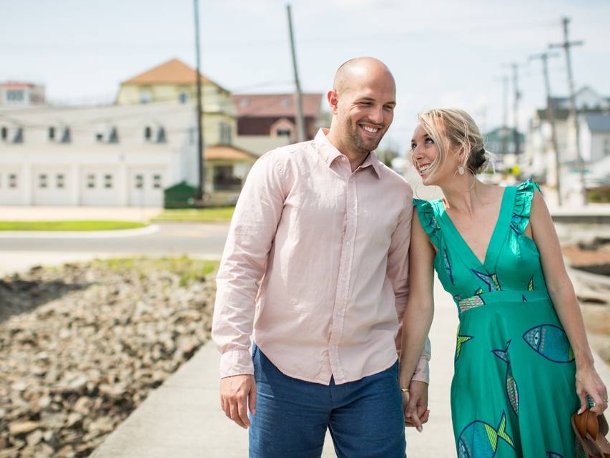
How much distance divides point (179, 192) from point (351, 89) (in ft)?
129

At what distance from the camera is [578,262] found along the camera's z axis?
12425 millimetres

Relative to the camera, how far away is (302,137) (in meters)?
22.8

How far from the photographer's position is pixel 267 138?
211 feet

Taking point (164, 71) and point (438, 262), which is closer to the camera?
point (438, 262)

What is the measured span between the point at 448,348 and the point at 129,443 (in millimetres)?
3161

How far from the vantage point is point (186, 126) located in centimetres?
4961

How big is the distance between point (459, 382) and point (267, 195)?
110 centimetres

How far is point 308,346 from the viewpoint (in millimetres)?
2533

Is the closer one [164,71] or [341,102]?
[341,102]

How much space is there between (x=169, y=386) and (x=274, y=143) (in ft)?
191

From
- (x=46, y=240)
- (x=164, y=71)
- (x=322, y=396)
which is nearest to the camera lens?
(x=322, y=396)

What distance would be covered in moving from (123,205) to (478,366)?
47644 millimetres

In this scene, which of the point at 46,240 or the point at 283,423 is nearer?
the point at 283,423

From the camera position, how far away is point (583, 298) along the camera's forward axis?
30.9 feet

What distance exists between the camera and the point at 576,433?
2.58 m

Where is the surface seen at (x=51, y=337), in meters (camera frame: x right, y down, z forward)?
(-2.84, 1.21, 7.67)

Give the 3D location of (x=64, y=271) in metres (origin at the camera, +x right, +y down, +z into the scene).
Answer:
(-4.55, 0.80, 12.93)

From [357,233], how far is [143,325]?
19.4ft

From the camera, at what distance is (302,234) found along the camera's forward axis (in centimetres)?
251

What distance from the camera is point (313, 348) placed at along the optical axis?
8.28 feet

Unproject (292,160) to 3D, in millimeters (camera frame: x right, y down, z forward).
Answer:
(-46, -258, 2577)

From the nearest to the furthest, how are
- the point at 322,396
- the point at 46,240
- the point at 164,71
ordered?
the point at 322,396 < the point at 46,240 < the point at 164,71
